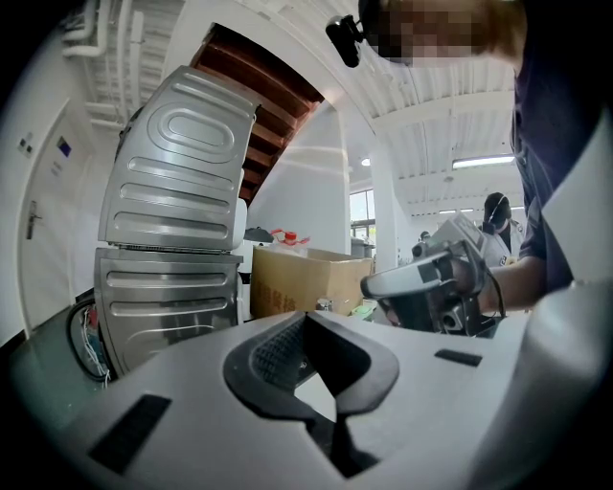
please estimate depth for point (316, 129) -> ~1352 mm
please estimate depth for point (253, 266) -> ~847 mm
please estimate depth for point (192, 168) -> ~401 mm
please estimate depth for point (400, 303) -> ~128 mm
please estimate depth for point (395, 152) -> ~1996 mm
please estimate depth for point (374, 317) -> ~645 mm
